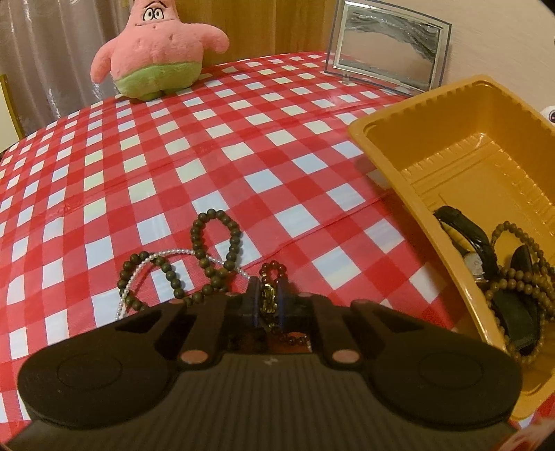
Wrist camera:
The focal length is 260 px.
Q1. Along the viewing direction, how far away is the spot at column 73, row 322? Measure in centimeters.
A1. About 13.8 cm.

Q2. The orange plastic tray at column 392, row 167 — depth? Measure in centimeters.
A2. About 17.3 cm.

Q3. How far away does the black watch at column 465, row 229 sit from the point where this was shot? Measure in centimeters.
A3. About 15.0 cm.

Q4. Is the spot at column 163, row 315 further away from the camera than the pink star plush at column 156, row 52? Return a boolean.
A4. False

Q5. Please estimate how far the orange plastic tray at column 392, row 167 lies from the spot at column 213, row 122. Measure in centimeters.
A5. About 22.8 cm.

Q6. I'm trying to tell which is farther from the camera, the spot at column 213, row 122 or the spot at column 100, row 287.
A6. The spot at column 213, row 122.

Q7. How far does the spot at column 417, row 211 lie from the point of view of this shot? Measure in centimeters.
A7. About 14.8 cm.

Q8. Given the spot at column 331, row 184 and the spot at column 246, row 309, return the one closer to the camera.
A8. The spot at column 246, row 309.

